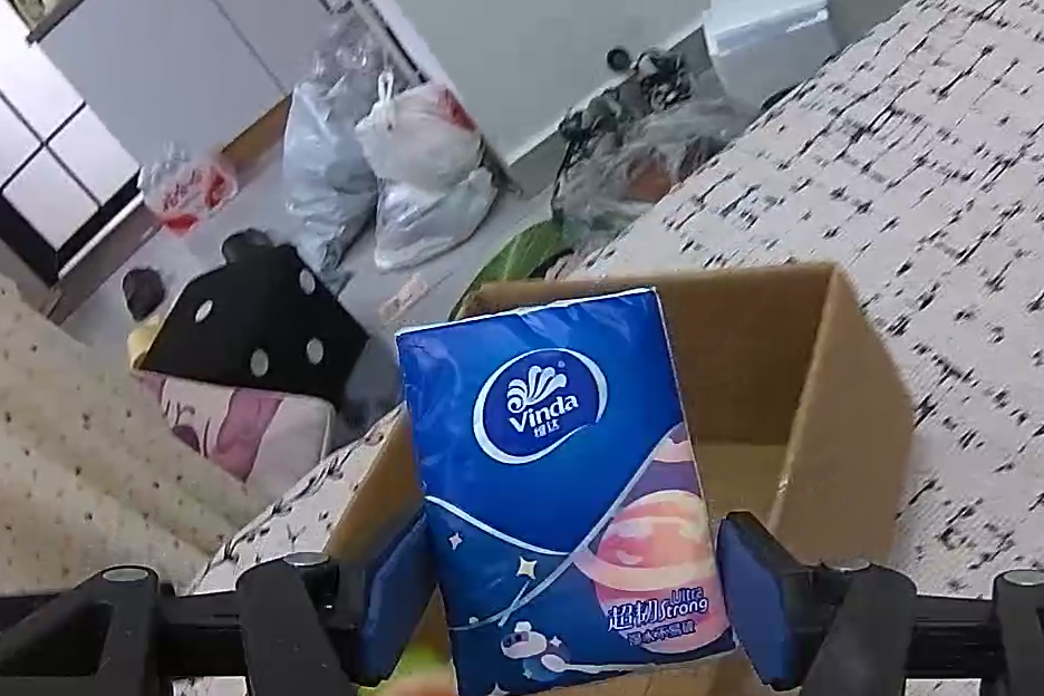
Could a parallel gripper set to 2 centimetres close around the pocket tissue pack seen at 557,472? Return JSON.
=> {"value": false}
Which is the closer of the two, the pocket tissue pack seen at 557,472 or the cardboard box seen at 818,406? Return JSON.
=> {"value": "pocket tissue pack"}
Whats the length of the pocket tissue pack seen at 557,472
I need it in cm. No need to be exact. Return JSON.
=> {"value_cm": 6}
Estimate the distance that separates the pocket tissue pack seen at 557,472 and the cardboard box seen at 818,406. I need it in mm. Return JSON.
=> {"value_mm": 99}
